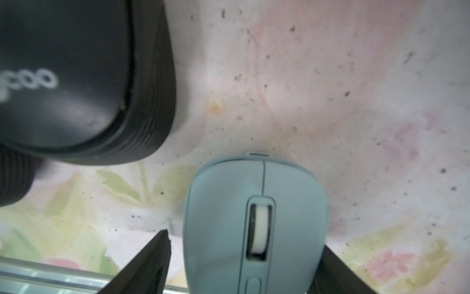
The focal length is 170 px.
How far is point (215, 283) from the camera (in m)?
0.064
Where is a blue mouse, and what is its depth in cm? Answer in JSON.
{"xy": [257, 215], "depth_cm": 5.8}
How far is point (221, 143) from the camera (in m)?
0.078
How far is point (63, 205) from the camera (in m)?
0.096
